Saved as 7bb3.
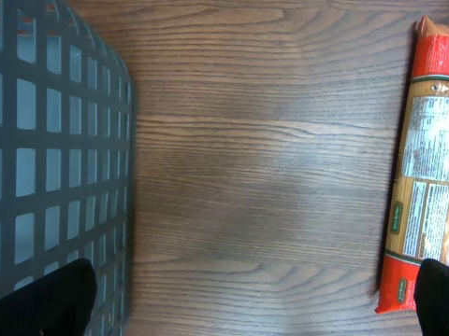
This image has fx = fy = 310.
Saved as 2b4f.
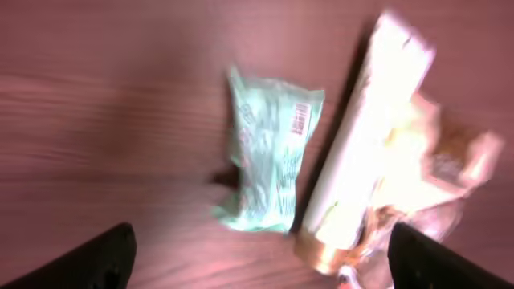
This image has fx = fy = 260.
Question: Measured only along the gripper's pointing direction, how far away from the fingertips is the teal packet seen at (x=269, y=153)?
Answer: 11.4 centimeters

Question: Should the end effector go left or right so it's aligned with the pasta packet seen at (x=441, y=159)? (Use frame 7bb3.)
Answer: Right

